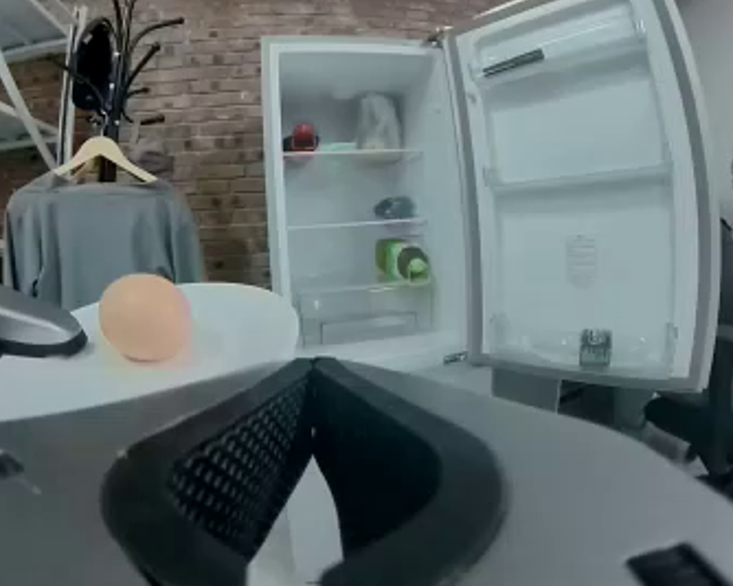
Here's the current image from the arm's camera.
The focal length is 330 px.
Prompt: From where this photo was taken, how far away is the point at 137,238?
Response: 66.0 cm.

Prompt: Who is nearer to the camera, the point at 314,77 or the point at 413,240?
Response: The point at 314,77.

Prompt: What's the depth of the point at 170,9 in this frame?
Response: 88.5 cm.

